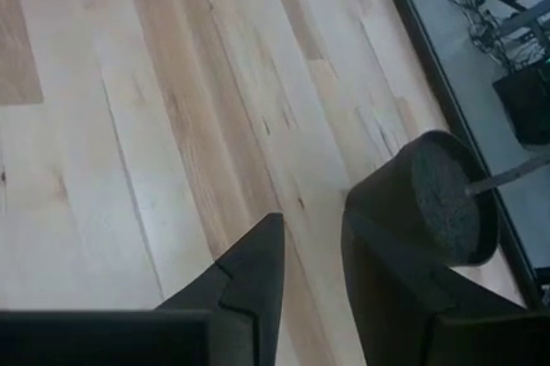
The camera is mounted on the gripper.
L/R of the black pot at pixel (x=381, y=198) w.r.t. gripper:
Right.
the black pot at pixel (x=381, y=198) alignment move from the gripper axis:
8.1 cm to the right, then 10.4 cm down.
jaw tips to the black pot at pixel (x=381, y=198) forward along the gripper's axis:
22.9 cm.
